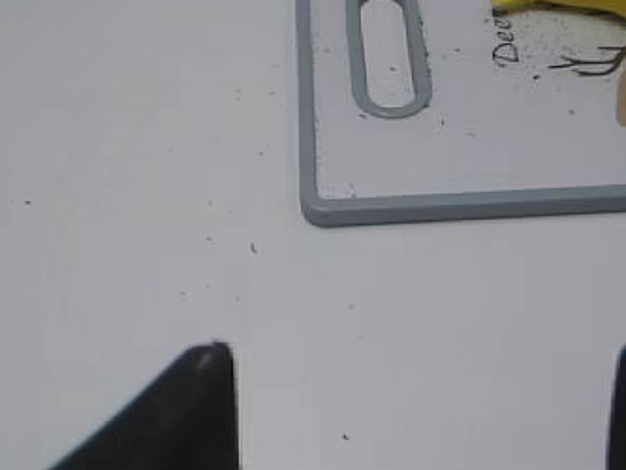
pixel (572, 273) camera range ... 39.6 centimetres
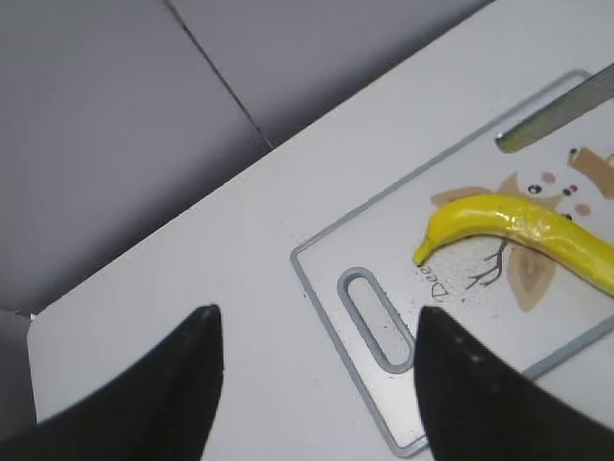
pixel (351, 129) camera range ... 57.6 centimetres
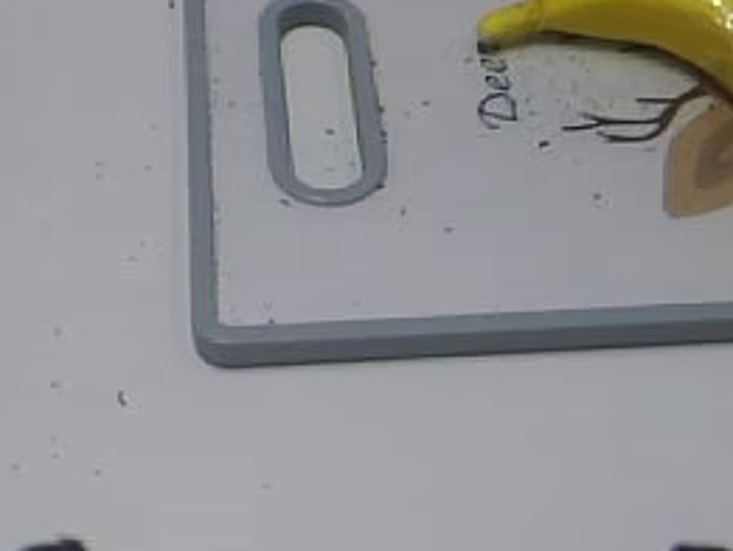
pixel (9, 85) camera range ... 48.6 centimetres
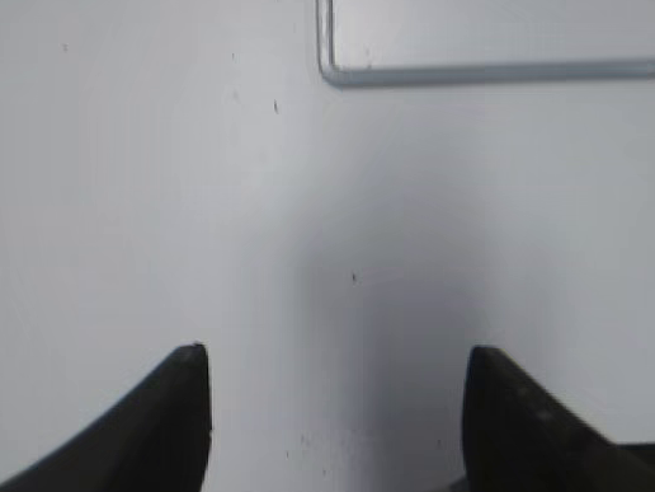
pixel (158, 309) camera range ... 31.8 centimetres
